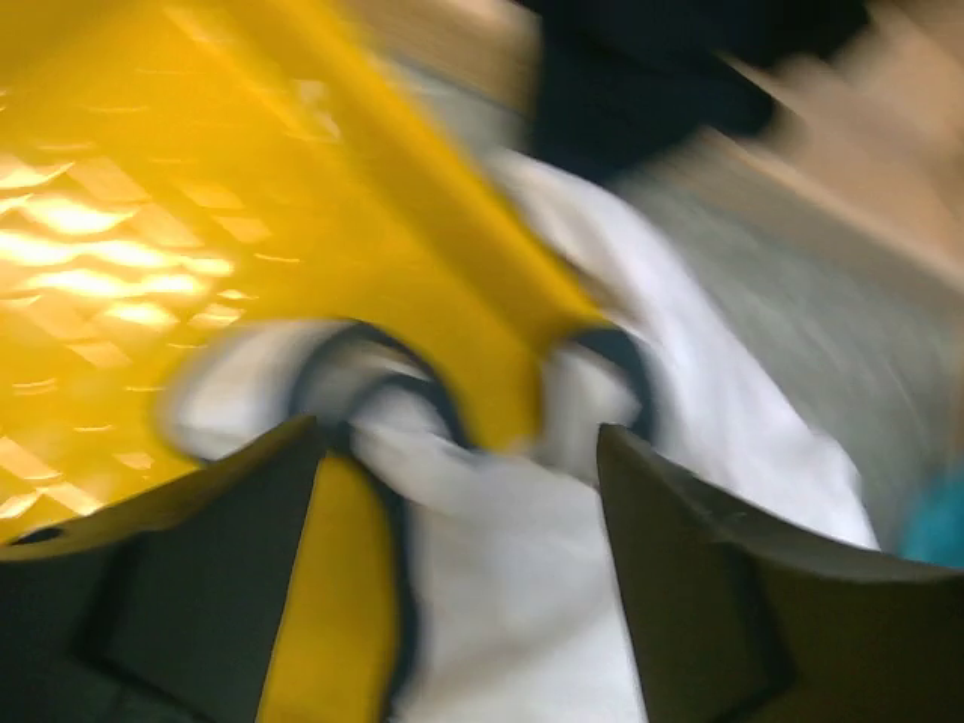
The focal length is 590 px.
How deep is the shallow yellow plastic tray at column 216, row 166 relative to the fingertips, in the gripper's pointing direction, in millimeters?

I'd say 147 millimeters.

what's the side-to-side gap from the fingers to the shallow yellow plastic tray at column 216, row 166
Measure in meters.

That's 0.111 meters left.

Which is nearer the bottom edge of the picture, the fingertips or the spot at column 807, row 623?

The spot at column 807, row 623 is nearer the bottom of the picture than the fingertips.

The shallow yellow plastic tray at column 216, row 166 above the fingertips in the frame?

Yes.

